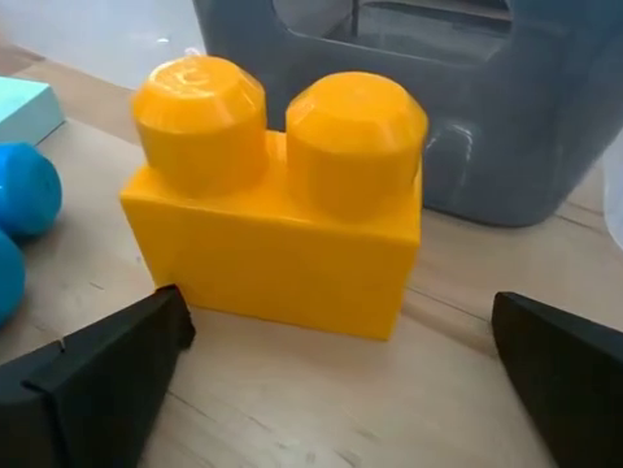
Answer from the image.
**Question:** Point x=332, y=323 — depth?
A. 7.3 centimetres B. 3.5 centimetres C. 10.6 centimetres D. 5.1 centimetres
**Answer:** C.

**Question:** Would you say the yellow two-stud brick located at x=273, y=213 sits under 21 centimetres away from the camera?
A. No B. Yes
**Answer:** B.

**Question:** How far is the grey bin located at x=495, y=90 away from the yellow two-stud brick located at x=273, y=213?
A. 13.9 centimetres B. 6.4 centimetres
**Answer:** B.

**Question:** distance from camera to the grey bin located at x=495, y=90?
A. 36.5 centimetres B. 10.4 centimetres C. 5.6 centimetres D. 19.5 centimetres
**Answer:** B.

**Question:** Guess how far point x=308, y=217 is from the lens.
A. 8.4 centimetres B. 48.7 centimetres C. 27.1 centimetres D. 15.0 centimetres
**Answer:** A.

